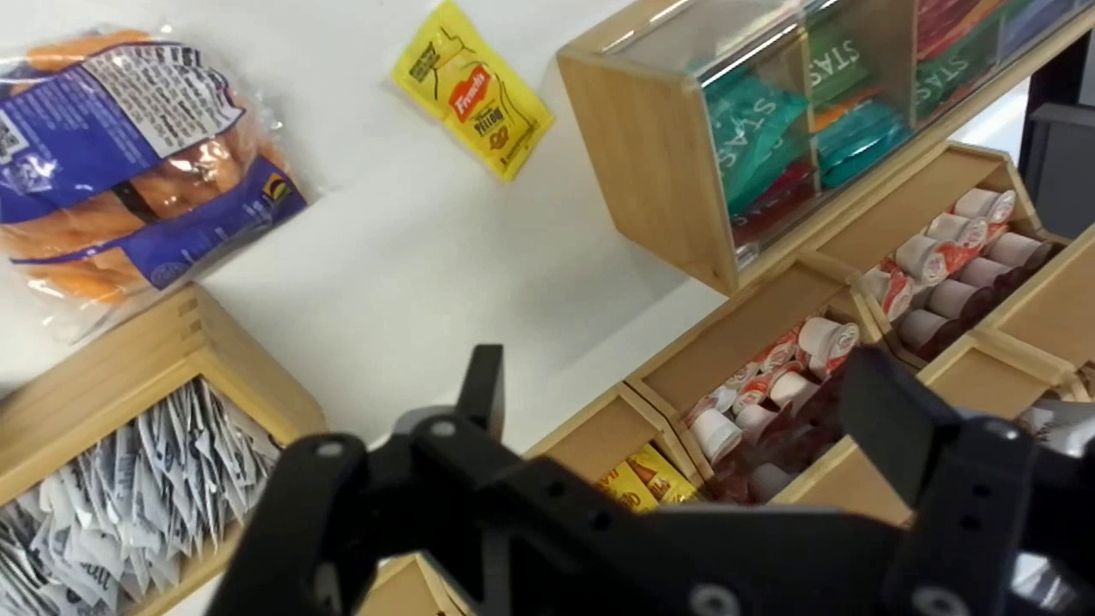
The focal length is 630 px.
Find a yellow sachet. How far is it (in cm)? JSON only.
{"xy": [458, 78], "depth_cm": 28.0}
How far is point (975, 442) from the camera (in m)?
0.113
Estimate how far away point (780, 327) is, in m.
0.423
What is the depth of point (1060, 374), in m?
0.324
